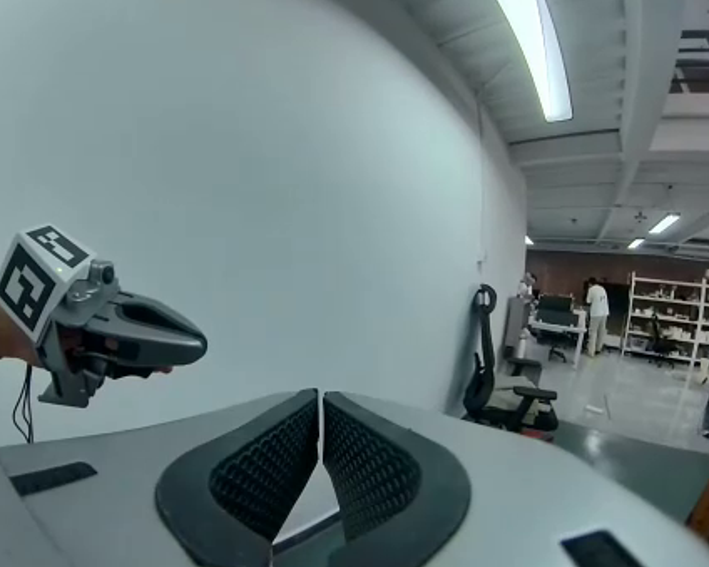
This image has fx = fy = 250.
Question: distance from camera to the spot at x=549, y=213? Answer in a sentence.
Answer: From the viewpoint of this photo, the spot at x=549, y=213 is 4.04 metres away.

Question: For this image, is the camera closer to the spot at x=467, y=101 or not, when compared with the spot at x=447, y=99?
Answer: No.

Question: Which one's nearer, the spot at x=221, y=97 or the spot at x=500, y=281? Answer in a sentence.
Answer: In this photo, of the spot at x=221, y=97 and the spot at x=500, y=281, the one closer to the camera is the spot at x=221, y=97.

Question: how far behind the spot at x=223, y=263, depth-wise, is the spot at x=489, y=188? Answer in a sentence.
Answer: Seen from the camera, the spot at x=489, y=188 lies further off than the spot at x=223, y=263 by about 1.26 metres.

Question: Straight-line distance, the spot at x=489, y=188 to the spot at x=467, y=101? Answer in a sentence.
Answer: The vector from the spot at x=489, y=188 to the spot at x=467, y=101 has a length of 0.66 metres.

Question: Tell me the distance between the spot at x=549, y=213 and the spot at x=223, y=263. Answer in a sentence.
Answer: The distance of the spot at x=549, y=213 from the spot at x=223, y=263 is about 5.40 metres.

